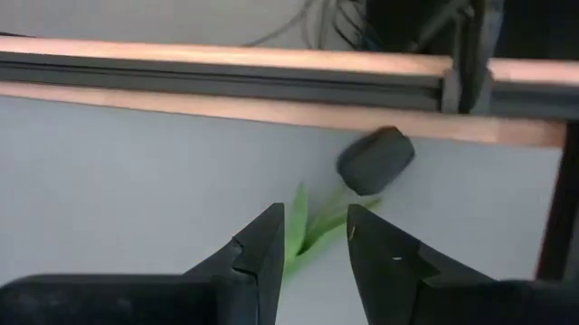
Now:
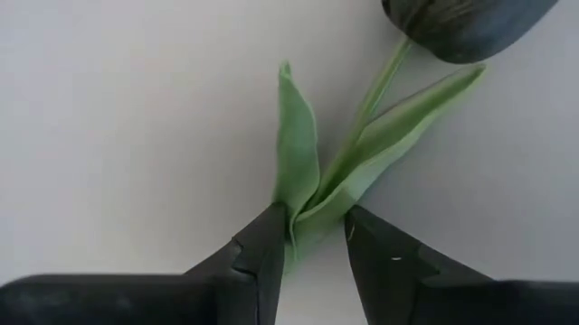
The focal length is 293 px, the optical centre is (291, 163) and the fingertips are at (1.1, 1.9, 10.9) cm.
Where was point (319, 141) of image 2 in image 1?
[307, 220]
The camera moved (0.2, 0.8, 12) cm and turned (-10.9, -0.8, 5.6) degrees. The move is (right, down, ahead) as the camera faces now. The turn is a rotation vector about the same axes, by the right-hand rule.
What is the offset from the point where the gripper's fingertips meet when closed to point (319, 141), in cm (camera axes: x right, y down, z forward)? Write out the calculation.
Match in image 1: (307, 220)
Lens distortion: small, but the parallax is too slight for a reliable depth
Depth ≈ 9.6 cm
Right of the camera = (x - centre x) * depth / focal length = (319 - 291) * 9.6 / 293 = 0.9 cm
Down from the camera = (y - centre y) * depth / focal length = (141 - 163) * 9.6 / 293 = -0.7 cm
From the fingertips = (right, down, depth) - fingertips = (0.9, -0.7, 9.6) - (1.1, 1.9, 10.9) = (-0.2, -2.6, -1.3) cm
Between the fingers? no
